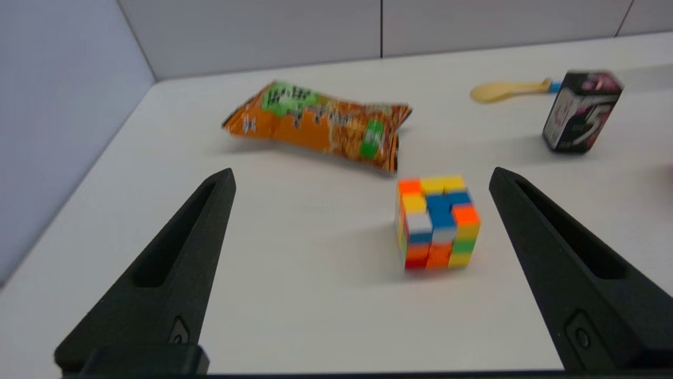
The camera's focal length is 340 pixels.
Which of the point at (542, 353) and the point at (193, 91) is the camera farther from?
the point at (193, 91)
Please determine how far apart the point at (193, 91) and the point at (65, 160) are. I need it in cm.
22.9cm
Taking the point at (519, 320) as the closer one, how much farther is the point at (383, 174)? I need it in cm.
12.7cm
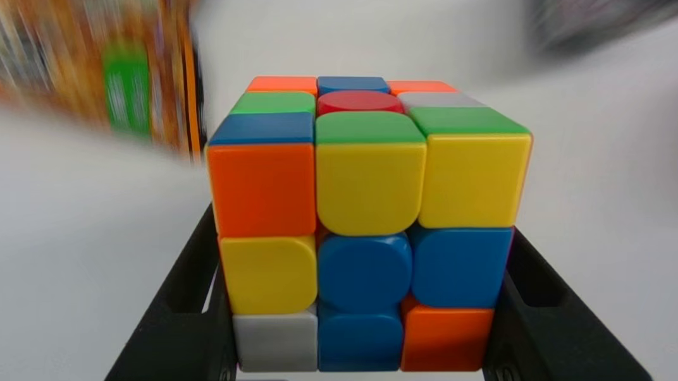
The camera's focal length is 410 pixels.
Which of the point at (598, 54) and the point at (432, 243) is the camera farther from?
the point at (598, 54)
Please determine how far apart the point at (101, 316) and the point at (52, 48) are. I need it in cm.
14.8cm
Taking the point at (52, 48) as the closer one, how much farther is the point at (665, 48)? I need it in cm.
6.1cm
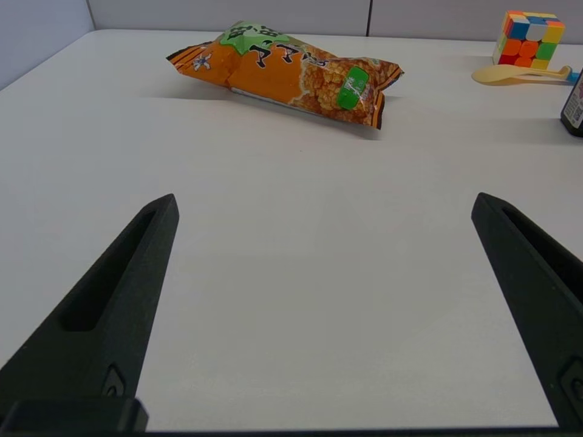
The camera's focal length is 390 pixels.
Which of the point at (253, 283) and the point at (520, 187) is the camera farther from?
the point at (520, 187)
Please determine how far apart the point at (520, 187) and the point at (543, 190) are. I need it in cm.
1.6cm
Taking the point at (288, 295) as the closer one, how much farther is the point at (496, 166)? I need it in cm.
10.1cm
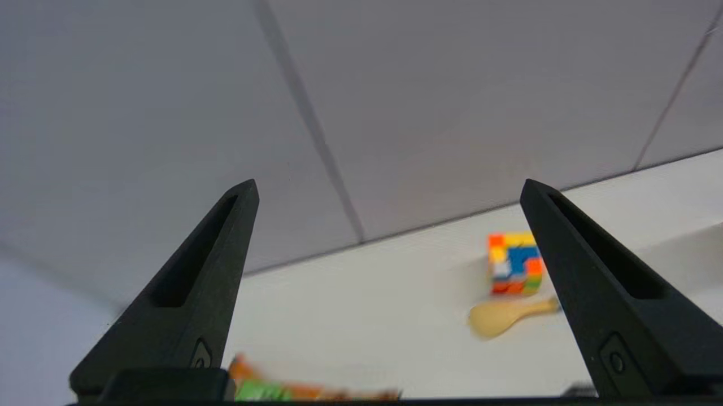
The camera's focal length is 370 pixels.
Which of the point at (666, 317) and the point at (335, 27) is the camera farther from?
the point at (335, 27)
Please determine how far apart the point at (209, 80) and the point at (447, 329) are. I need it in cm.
38.0cm
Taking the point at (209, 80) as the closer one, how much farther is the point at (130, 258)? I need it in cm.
16.8cm
